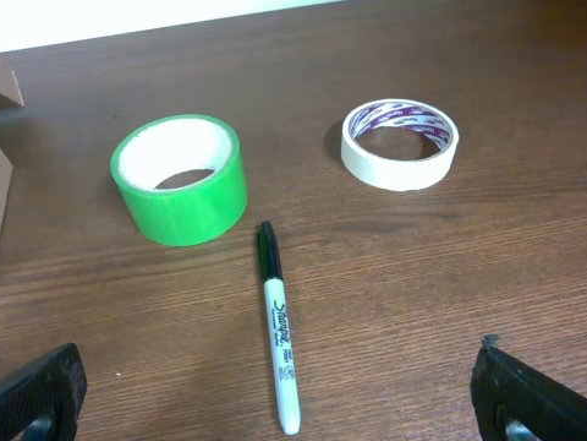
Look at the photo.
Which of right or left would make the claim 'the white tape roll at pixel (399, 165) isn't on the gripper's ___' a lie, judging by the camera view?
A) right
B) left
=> A) right
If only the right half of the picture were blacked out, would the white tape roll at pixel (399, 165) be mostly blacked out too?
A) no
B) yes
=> B) yes
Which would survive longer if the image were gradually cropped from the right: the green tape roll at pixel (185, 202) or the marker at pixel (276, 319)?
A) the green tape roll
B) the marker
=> A) the green tape roll
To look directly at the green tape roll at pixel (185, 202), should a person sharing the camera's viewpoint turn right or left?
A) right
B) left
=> B) left
